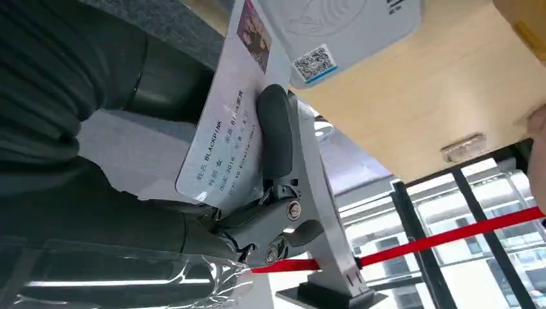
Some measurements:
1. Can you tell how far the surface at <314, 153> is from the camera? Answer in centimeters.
Close to 142.9 centimeters.
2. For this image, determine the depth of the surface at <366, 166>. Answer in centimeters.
It's roughly 257.6 centimeters from the lens.
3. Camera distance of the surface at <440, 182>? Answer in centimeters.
Its depth is about 296.2 centimeters.
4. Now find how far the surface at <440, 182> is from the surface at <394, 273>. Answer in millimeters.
The distance is about 1107 millimeters.
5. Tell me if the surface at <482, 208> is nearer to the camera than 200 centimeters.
no
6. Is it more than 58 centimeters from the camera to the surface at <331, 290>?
yes
